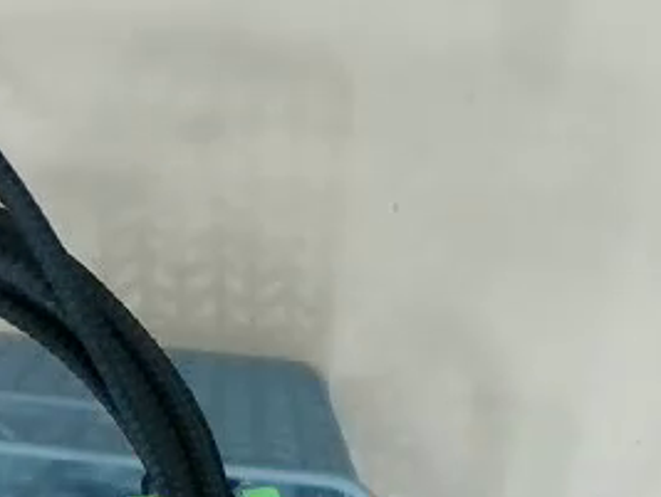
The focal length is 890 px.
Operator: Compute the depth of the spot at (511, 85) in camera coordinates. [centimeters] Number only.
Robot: 38.8
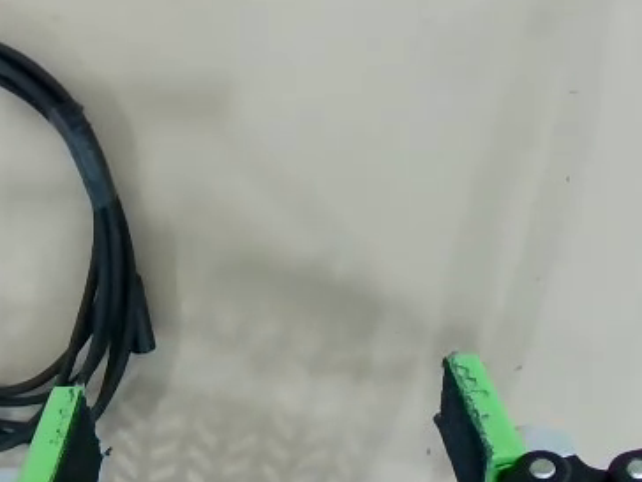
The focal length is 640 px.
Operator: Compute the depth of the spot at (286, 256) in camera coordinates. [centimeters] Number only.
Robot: 25.5
